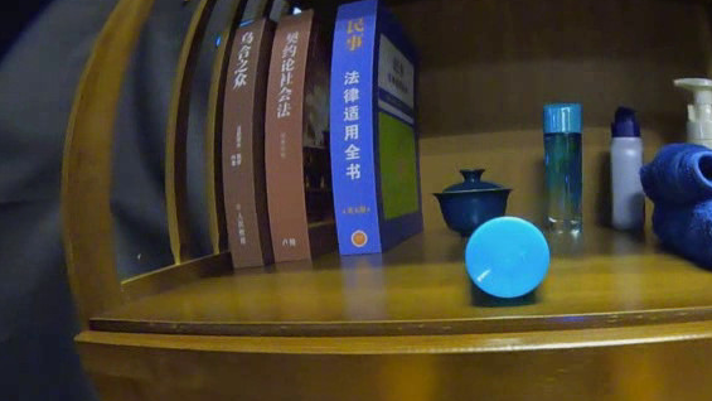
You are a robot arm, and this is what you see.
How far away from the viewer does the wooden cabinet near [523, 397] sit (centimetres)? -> Around 10.4 centimetres
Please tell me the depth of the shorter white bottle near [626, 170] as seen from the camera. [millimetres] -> Around 319 millimetres
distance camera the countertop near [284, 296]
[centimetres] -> Around 20.3 centimetres
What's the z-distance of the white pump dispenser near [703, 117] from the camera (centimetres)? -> Around 28.7 centimetres
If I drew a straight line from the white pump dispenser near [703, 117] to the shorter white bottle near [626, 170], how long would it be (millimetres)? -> Around 106 millimetres
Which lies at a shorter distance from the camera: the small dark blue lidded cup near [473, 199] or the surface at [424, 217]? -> The small dark blue lidded cup near [473, 199]
